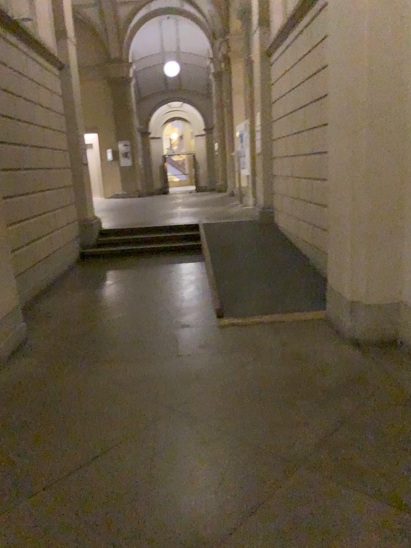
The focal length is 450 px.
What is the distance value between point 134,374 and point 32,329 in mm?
1548

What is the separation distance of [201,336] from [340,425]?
5.33 ft

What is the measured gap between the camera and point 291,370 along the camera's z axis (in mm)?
3090

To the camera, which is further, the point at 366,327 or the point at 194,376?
the point at 366,327

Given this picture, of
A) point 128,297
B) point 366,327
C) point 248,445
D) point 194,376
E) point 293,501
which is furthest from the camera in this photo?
point 128,297

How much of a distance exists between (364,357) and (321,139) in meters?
2.49

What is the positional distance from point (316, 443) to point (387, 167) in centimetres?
193

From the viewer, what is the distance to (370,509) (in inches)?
71.9

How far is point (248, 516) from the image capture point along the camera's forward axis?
182 cm

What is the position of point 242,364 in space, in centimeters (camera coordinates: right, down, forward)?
(27, 69, 325)

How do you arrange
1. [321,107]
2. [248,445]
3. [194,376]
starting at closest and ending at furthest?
[248,445]
[194,376]
[321,107]

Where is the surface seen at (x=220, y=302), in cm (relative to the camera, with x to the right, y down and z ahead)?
(15, 33, 438)

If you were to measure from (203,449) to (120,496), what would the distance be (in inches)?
19.0

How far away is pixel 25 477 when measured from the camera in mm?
2150

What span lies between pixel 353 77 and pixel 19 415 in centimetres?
307

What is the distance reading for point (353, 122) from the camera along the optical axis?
3.15m

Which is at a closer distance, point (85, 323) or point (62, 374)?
point (62, 374)

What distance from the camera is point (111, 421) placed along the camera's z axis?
2.58 meters

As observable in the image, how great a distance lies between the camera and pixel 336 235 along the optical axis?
3447 millimetres

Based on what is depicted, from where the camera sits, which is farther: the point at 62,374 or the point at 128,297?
the point at 128,297

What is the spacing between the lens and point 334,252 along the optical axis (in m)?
3.48

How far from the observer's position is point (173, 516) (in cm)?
184

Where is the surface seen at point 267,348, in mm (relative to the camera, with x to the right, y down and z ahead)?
(483, 621, 3480)
